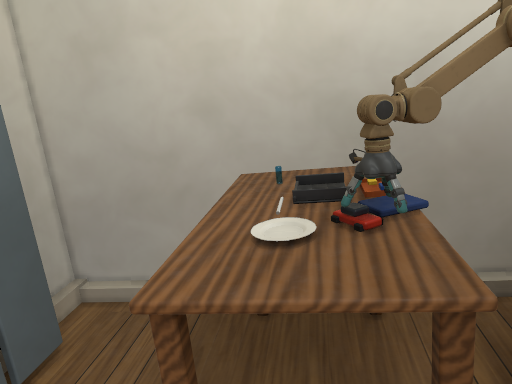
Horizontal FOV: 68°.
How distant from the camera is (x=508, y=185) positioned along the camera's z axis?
1.79 metres

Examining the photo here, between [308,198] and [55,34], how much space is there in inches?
63.65

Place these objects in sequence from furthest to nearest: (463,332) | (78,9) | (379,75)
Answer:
(78,9) > (379,75) > (463,332)

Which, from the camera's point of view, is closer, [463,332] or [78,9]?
[463,332]

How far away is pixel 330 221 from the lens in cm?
103.2

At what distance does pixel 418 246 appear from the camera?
2.692 ft

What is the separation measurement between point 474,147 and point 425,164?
226mm

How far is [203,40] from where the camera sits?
71.92 inches

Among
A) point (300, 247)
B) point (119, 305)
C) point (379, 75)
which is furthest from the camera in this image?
point (119, 305)

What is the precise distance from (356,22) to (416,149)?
25.76 inches

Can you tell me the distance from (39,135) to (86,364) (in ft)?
4.06

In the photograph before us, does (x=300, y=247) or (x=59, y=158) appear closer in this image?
(x=300, y=247)

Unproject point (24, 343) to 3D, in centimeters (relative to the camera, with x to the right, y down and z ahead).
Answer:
(-94.7, 62.0, 154.2)

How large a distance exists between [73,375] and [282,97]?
1.56 m

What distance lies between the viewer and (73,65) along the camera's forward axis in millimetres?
1955

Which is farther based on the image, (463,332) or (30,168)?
(30,168)

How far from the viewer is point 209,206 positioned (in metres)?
2.05

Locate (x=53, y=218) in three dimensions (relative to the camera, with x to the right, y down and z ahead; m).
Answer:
(-1.156, 0.151, 2.152)

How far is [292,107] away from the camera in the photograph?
72.69 inches

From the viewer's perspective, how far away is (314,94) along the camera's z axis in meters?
1.81

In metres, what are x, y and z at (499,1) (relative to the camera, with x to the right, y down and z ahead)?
(0.613, -0.479, 0.948)

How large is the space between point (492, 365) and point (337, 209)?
0.93 meters

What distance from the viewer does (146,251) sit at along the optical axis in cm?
217.8
